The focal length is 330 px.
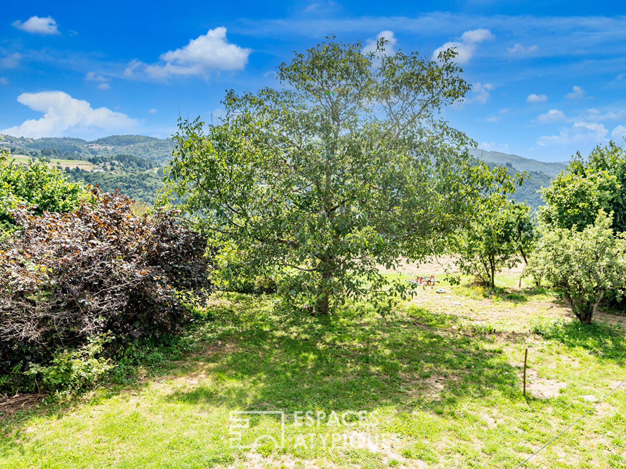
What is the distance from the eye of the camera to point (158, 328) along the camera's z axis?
10055mm

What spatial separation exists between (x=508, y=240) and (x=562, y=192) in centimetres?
368

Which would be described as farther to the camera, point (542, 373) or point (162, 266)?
point (162, 266)

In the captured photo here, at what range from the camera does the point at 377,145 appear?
1178 cm

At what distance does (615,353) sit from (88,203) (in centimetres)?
1696

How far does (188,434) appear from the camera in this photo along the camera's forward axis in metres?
6.10

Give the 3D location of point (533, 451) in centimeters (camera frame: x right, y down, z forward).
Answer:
(382, 377, 573)

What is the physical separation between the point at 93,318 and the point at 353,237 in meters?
6.48

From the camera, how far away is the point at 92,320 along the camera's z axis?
7.81 metres

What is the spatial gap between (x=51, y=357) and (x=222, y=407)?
4107 mm

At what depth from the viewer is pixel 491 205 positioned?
11.1 m

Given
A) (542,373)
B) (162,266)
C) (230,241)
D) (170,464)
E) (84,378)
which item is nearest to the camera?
(170,464)

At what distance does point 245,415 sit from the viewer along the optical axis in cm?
677

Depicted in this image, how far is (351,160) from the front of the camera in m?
10.8

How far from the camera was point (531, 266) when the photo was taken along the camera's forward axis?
1270 cm

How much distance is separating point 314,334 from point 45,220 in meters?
8.71

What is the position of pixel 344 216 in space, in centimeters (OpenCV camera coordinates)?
(93, -55, 993)

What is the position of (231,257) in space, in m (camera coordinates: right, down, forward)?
(-2.92, 0.82, 11.85)

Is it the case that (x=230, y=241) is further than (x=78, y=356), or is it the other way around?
(x=230, y=241)

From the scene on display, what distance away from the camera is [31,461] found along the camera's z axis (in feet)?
17.6

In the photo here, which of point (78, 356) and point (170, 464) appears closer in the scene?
point (170, 464)

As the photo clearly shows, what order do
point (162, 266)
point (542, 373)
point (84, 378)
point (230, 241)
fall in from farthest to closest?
point (230, 241) > point (162, 266) > point (542, 373) > point (84, 378)

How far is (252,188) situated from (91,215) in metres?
4.63
